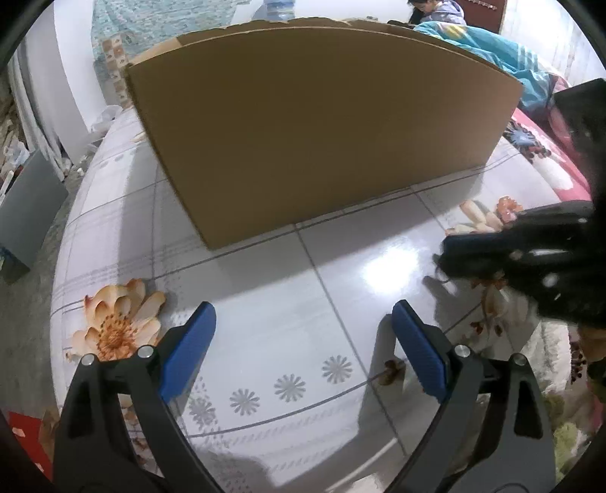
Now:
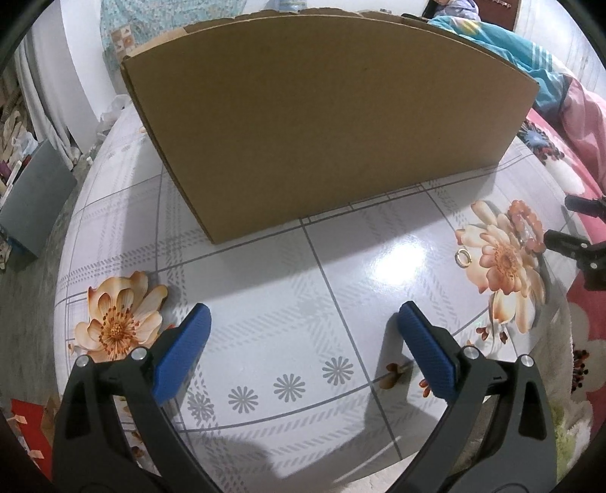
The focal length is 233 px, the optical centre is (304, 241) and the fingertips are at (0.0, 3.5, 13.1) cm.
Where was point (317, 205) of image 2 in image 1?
[309, 210]
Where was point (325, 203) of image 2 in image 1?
[318, 208]
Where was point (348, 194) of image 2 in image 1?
[339, 198]
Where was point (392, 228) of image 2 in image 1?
[383, 230]
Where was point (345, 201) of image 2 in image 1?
[337, 205]
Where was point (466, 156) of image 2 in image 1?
[453, 157]
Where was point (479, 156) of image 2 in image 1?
[466, 157]
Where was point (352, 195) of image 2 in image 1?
[343, 199]
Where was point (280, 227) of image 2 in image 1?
[275, 232]
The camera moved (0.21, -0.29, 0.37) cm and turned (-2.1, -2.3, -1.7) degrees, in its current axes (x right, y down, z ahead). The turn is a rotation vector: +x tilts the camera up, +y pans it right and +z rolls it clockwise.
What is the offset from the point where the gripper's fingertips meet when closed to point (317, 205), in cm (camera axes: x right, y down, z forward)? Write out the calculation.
Same point in image 1: (309, 210)
Lens distortion: small
Corrected for the turn = (309, 210) rotated by (2.1, 2.3, 1.7) degrees = (319, 202)
Parallax in y = 202 - 205 = -3 px, too small to triangulate
Depth ~ 13.7 cm
Right of the camera = (x - centre x) * depth / focal length = (317 - 304) * 13.7 / 233 = 0.8 cm
Down from the camera = (y - centre y) * depth / focal length = (205 - 241) * 13.7 / 233 = -2.1 cm
Offset = (right, down, depth) - fingertips = (0.8, -2.1, 13.7) - (0.0, 3.5, 13.1) = (0.8, -5.6, 0.6) cm
Between the fingers? no
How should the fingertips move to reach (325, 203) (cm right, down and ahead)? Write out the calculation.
Same point in image 1: (318, 208)
Lens distortion: small
Corrected for the turn = (318, 208) rotated by (2.1, 2.3, 1.7) degrees = (329, 200)
Parallax in x = 329 - 325 = 4 px, too small to triangulate
Depth ~ 13.9 cm
Right of the camera = (x - centre x) * depth / focal length = (325 - 304) * 13.9 / 233 = 1.3 cm
Down from the camera = (y - centre y) * depth / focal length = (203 - 241) * 13.9 / 233 = -2.3 cm
Offset = (right, down, depth) - fingertips = (1.3, -2.3, 13.9) - (0.0, 3.5, 13.1) = (1.3, -5.8, 0.8) cm
Between the fingers? no
